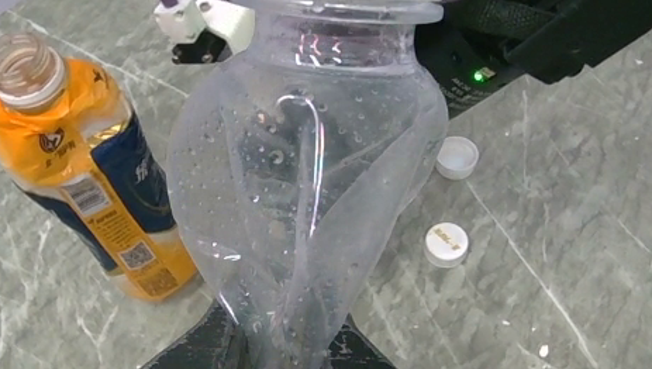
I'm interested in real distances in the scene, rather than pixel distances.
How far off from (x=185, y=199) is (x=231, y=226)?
0.41 inches

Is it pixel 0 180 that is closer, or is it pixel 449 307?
pixel 449 307

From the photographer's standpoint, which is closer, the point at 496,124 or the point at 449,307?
the point at 449,307

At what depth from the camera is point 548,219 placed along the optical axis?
0.434 m

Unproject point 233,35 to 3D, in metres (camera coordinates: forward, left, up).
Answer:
(0.303, 0.046, 0.073)

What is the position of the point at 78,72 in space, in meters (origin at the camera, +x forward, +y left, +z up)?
(0.272, 0.111, 0.050)

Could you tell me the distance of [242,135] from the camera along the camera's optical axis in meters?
0.097

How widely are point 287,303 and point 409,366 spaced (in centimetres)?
31.0

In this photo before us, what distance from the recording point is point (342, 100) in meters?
0.090

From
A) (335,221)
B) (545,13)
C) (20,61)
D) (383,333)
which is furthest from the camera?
(383,333)

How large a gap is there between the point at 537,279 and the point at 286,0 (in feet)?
1.207

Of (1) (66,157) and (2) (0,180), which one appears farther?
(2) (0,180)

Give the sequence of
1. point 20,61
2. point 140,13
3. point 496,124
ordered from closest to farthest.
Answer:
point 20,61 < point 496,124 < point 140,13

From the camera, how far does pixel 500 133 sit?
478 millimetres

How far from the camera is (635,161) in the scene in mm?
455

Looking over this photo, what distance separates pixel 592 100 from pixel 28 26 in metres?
0.512

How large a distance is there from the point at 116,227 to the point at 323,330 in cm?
26.7

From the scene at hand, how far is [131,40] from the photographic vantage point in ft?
1.848

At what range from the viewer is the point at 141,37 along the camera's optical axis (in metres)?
0.564

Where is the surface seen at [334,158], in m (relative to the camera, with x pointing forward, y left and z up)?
(0.090, -0.001, 0.004)

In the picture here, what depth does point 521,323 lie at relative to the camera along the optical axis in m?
0.395

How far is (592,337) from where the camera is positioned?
1.268ft

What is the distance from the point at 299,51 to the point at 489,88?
0.190 m
